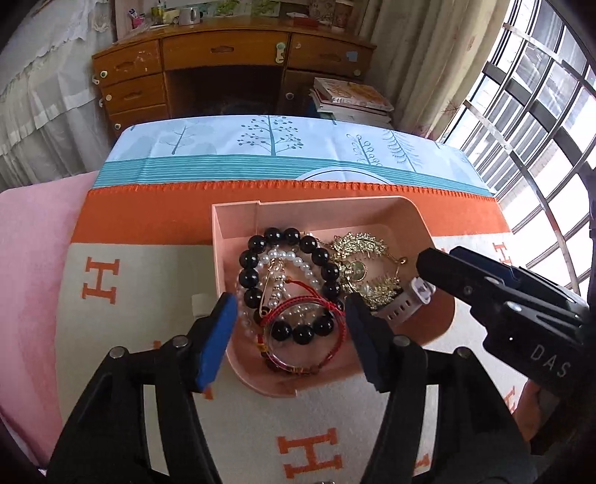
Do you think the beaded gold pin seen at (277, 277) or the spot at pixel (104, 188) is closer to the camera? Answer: the beaded gold pin seen at (277, 277)
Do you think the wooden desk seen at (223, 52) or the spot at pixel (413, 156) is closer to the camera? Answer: the spot at pixel (413, 156)
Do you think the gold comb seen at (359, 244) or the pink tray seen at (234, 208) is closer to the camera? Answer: the pink tray
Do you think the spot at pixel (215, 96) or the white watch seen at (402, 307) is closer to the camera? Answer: the white watch seen at (402, 307)
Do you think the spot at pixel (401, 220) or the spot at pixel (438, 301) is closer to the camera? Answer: the spot at pixel (438, 301)
